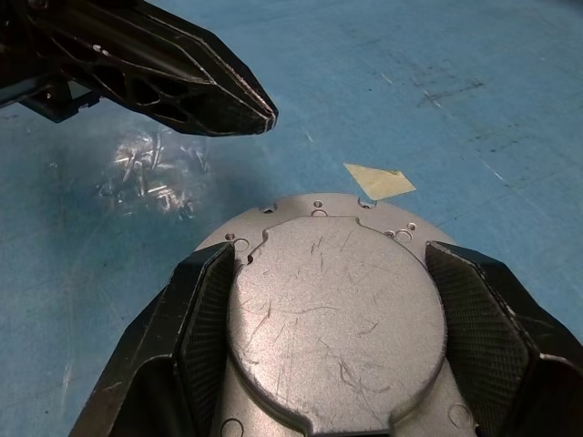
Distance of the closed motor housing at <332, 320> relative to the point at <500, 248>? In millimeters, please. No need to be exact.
111 millimetres
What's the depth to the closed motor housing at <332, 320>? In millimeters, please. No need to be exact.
82 millimetres
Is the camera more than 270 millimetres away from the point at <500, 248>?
no
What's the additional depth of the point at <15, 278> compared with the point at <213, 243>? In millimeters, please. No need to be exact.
46 millimetres
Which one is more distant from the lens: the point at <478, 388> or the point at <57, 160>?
the point at <57, 160>
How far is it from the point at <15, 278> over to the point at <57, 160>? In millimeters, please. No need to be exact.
75 millimetres
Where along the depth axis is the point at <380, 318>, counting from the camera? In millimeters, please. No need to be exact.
81 millimetres
